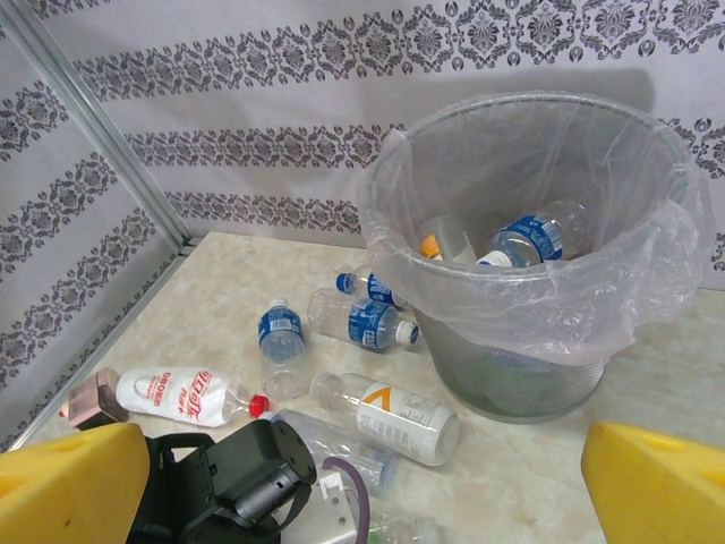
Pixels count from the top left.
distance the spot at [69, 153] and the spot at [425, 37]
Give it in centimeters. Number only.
65.7
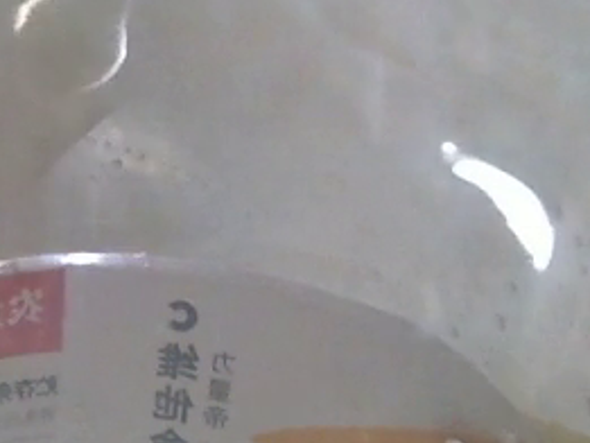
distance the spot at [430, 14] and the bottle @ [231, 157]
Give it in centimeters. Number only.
4.5
